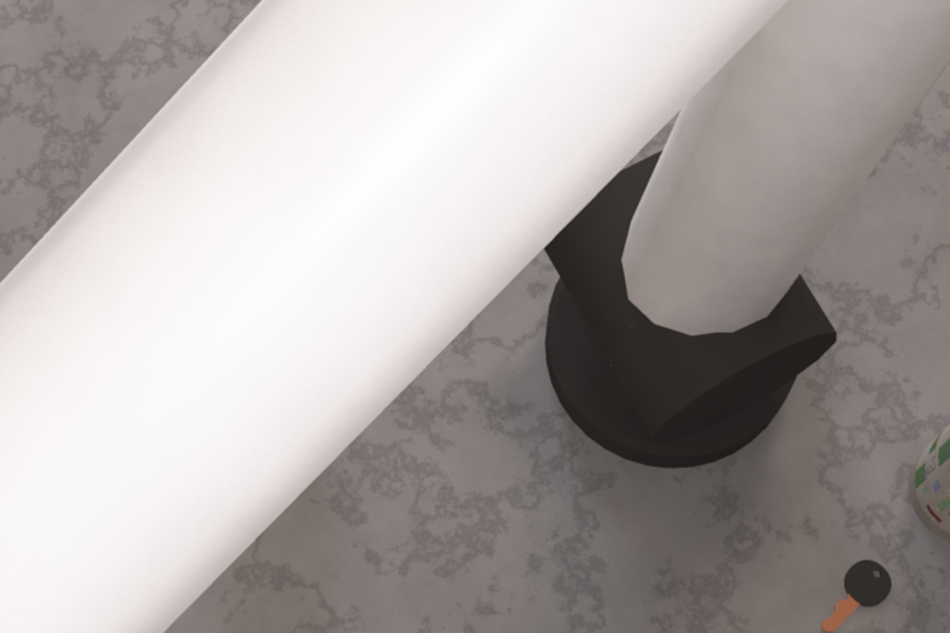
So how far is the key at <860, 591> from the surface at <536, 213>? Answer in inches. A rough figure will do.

Around 25 in

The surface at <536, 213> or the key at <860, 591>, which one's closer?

The surface at <536, 213>

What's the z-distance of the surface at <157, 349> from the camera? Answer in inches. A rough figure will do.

Around 14 in

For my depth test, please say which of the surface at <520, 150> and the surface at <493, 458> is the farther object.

The surface at <493, 458>

